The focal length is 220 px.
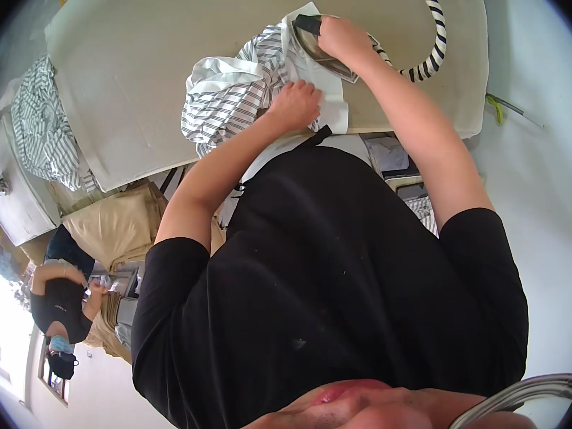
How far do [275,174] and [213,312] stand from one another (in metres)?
0.237

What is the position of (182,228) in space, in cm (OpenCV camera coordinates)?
(-15.2, 2.0, 29.9)

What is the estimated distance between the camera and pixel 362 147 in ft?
1.841

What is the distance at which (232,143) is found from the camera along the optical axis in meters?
0.381

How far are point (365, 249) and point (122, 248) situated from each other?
950mm

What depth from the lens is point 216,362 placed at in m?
0.154

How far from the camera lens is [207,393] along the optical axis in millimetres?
136

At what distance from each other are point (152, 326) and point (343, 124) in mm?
575

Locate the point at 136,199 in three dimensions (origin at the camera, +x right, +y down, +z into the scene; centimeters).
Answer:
(-58.5, -6.3, 72.3)

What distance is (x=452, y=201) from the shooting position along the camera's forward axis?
21.2cm

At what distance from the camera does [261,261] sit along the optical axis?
20.9 cm

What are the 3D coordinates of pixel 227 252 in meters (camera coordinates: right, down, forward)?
(-0.065, 0.042, 0.236)

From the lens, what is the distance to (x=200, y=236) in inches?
12.03

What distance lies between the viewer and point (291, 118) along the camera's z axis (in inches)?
16.85

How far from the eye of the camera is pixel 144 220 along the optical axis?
28.80 inches
